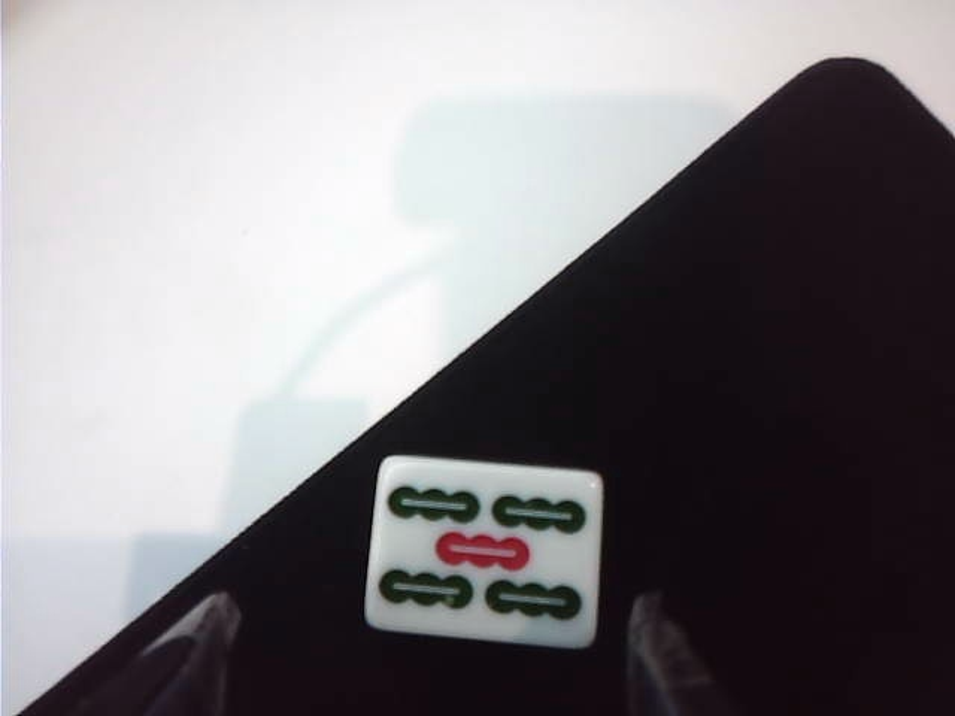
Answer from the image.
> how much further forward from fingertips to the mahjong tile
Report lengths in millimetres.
30
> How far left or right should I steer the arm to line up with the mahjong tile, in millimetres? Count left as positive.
-8
